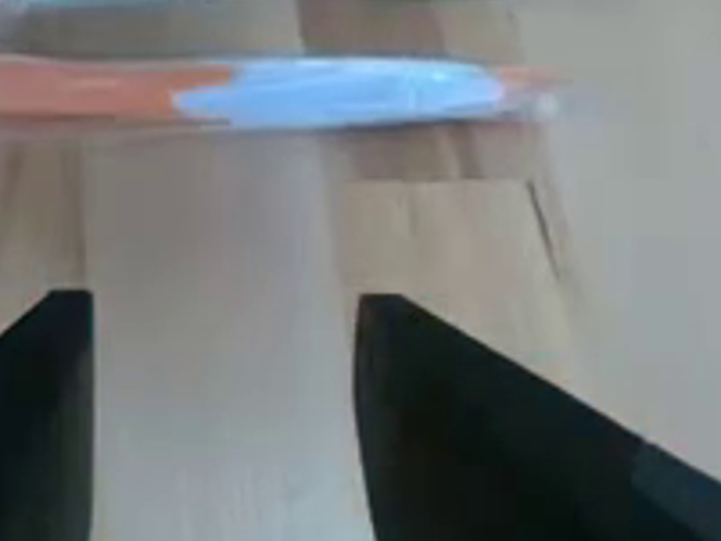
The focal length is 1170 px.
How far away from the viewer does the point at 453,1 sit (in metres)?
0.237

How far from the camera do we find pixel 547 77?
0.772ft

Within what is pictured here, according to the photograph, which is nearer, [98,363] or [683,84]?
[98,363]

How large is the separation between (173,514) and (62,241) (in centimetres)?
5.0

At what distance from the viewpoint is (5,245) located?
0.195m

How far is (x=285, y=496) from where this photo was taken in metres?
0.191

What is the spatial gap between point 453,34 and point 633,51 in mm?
36

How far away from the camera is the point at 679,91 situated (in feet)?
0.792

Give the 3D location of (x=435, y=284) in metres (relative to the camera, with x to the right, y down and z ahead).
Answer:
(0.012, 0.002, 0.212)

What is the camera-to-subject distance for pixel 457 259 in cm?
21.5

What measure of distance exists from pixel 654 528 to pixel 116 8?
0.572 ft

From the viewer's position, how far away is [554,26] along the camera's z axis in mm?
241

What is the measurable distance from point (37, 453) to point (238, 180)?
0.142 meters

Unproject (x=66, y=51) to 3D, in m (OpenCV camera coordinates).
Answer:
(-0.055, -0.041, 0.213)

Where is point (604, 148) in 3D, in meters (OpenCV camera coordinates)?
(0.044, -0.023, 0.232)

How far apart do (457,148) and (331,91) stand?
1.01 inches

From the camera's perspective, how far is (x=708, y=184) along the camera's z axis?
234 mm

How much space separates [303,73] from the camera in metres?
0.218
